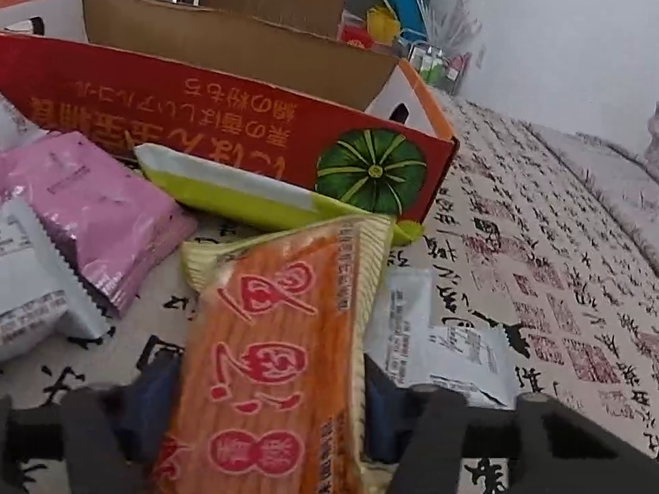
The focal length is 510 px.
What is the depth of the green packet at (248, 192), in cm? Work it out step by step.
True span ≈ 2.3 cm
Endpoints: (240, 221), (254, 173)
Apparent span = √((254 − 240)² + (221 − 173)²) = 50 px
Depth = focal length × true span / apparent span = 510 × 2.3 / 50 = 23.5 cm
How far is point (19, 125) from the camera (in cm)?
21.9
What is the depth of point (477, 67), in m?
1.784
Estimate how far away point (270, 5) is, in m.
1.153
